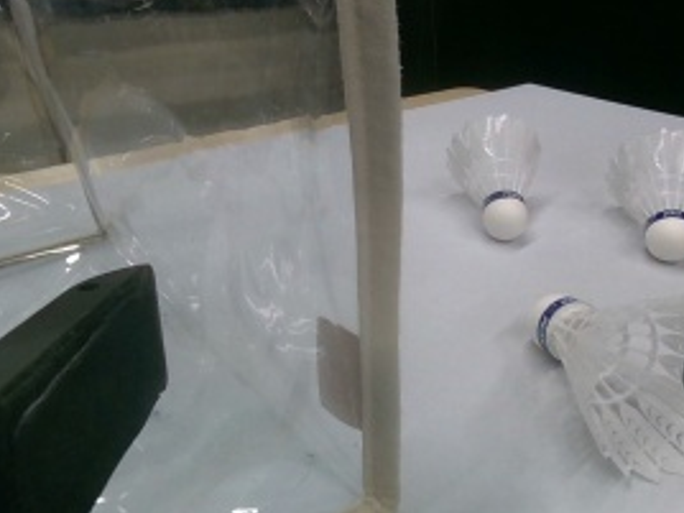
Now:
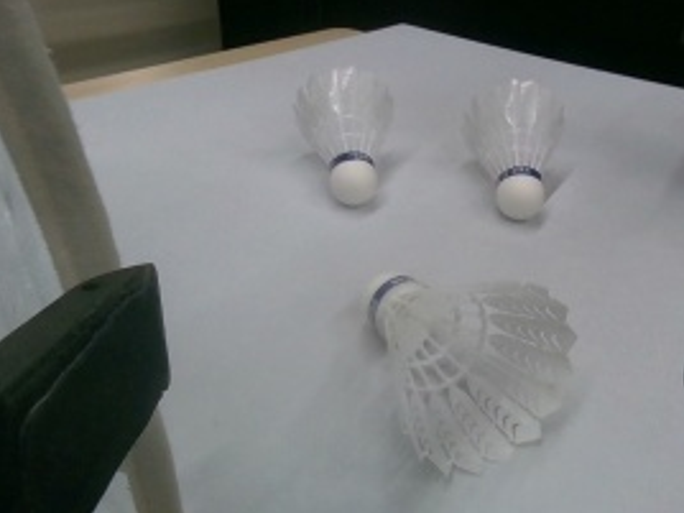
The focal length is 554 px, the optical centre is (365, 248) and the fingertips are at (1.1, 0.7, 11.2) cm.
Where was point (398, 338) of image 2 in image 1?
[570, 351]
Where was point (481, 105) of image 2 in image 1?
[628, 153]
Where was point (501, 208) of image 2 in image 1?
[650, 249]
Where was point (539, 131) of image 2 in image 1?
out of view
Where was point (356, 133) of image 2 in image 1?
[508, 174]
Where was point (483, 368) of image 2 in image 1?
[653, 387]
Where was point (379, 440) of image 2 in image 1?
[554, 442]
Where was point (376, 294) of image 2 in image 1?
[546, 312]
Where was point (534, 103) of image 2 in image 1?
out of view
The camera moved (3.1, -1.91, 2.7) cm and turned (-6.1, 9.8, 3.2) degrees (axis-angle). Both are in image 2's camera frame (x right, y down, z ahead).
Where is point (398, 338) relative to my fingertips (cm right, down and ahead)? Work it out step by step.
Match in image 1: (570, 351)
Lens distortion: small
Without the rotation = (570, 351) rotated by (6.1, -9.8, -3.2) degrees = (469, 279)
Parallax in x = 469 - 398 = 71 px
Pixels from centre = 469 - 365 = 104 px
Depth = (focal length × move right - pixels from centre × move ahead) / parallax = (554 × 3.1 - 104 × 2.7) / 71 = (1717.4 - 280.8) / 71 = 1436.6 / 71 = 20.2 cm
Right of the camera = (x - centre x) × depth / focal length = (398 - 365) × 20.2 / 554 = 1.2 cm
Down from the camera = (y - centre y) × depth / focal length = (338 - 248) × 20.2 / 554 = 3.3 cm
From the fingertips = (right, down, depth) - fingertips = (1.2, 3.3, 20.2) - (1.1, 0.7, 11.2) = (0.1, 2.6, 9.0) cm
Would the fingertips close on that exact spot? no
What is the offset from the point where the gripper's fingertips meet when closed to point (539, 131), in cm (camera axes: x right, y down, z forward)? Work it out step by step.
Match in image 1: out of view, so can't triangulate
Estimated depth ≈ 31.6 cm
Right of the camera = (x - centre x) × depth / focal length = (539 - 365) × 31.6 / 554 = 9.9 cm
Down from the camera = (y - centre y) × depth / focal length = (131 - 248) × 31.6 / 554 = -6.7 cm
From the fingertips = (right, down, depth) - fingertips = (9.9, -6.7, 31.6) - (1.1, 0.7, 11.2) = (8.8, -7.4, 20.4) cm
Would the fingertips close on that exact spot? no
